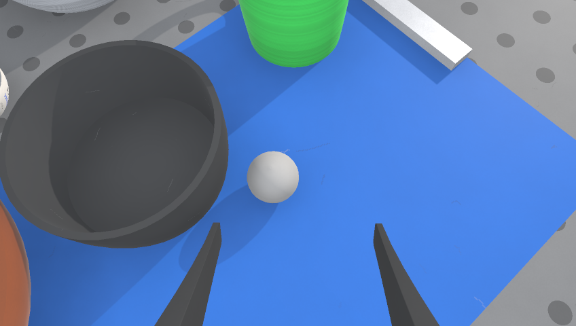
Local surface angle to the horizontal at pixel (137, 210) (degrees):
0
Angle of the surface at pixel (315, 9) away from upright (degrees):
2
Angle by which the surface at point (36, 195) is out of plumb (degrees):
4
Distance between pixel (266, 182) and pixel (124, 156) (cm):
9.5
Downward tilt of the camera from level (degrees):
68
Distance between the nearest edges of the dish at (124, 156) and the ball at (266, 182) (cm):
1.2
